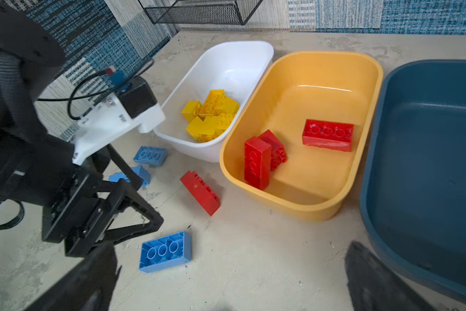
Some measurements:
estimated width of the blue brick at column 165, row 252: 4.0 centimeters
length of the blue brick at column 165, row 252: 7.1 centimeters
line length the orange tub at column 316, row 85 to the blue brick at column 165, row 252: 34.3 centimeters
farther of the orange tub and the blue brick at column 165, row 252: the orange tub
